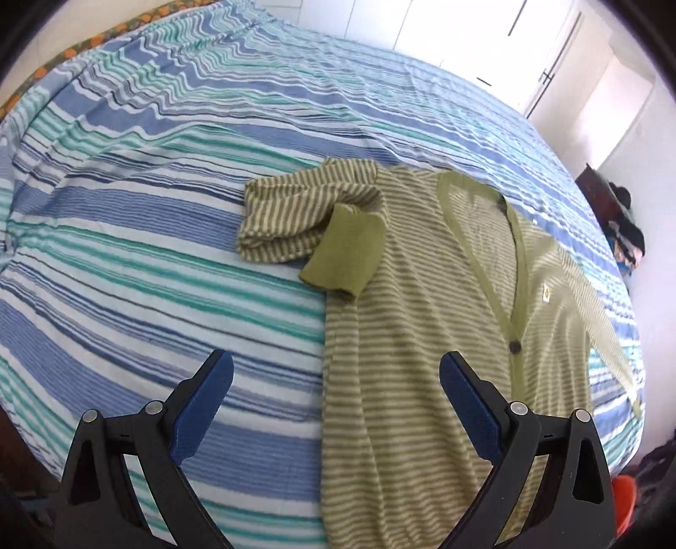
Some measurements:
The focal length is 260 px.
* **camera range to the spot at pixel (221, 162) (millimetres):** 291
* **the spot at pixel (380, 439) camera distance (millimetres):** 163
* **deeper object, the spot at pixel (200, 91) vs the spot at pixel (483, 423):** spot at pixel (200, 91)
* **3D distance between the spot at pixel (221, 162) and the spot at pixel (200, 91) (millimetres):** 290
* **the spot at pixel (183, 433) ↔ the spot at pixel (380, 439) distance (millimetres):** 147
